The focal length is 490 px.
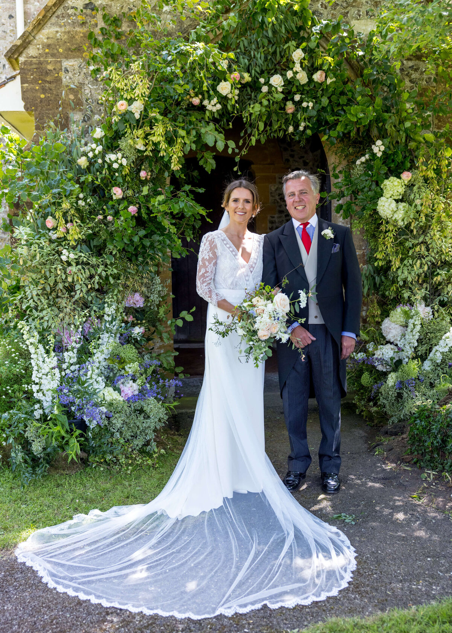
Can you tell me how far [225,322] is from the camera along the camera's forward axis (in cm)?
304

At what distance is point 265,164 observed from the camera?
24.9 ft

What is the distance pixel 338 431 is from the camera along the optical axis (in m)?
3.18

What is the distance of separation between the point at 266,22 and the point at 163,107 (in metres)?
1.01

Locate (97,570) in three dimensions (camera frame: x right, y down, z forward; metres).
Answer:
(-0.59, 1.16, 2.22)

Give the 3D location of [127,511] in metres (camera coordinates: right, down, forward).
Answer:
(-0.57, 1.13, 2.81)

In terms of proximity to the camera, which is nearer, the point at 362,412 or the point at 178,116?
the point at 178,116

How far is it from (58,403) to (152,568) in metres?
1.48

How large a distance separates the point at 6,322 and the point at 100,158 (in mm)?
1489

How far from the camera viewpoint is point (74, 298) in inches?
146

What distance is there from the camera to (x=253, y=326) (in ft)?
9.11

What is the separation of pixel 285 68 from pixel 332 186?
111 cm

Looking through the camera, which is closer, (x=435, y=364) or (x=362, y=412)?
(x=435, y=364)

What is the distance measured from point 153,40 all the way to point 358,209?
7.43ft

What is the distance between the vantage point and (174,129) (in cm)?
382

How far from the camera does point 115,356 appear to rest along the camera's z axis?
3736 mm

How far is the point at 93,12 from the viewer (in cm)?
400

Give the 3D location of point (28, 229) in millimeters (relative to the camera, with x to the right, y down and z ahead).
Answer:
(-1473, -647, 3617)

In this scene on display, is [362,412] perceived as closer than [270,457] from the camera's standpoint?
No

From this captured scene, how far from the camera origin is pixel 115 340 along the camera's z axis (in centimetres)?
373

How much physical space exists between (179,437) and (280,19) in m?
3.45
